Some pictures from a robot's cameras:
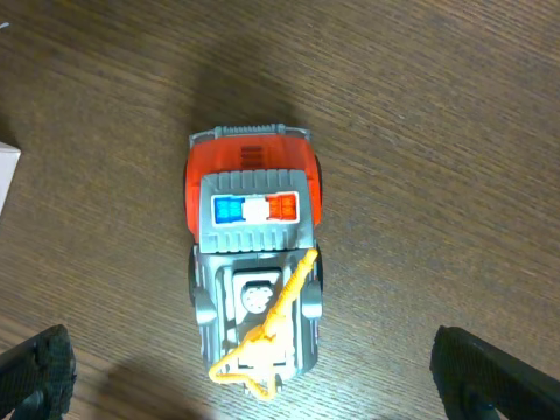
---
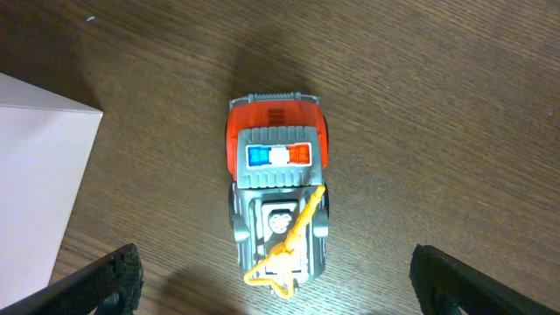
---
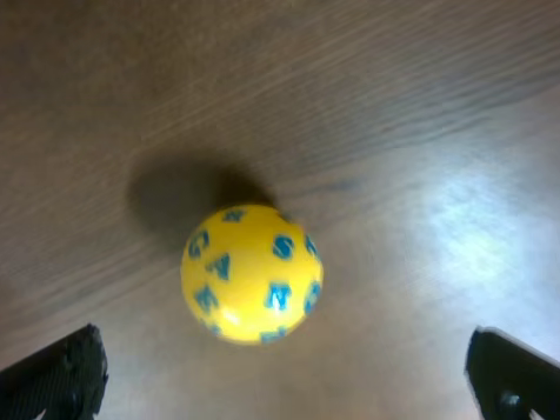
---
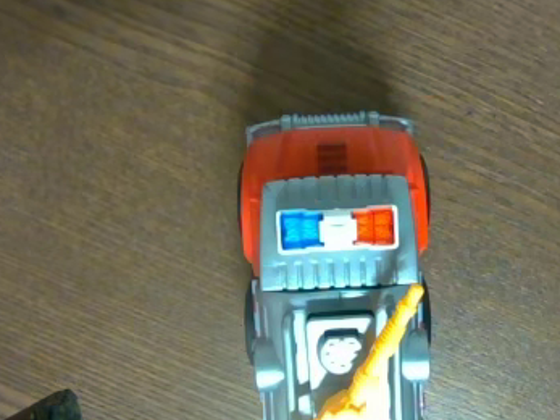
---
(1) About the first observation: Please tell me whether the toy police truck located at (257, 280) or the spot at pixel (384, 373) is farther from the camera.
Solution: the spot at pixel (384, 373)
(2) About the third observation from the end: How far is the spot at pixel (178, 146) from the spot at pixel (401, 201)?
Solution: 6.6 inches
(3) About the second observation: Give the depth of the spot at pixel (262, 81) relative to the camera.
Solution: 7.8 inches
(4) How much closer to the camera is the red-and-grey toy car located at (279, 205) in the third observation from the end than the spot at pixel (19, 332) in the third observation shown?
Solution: 3.9 inches
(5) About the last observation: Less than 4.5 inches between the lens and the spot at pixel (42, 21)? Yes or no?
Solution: no
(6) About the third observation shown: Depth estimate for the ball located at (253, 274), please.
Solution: 5.9 inches
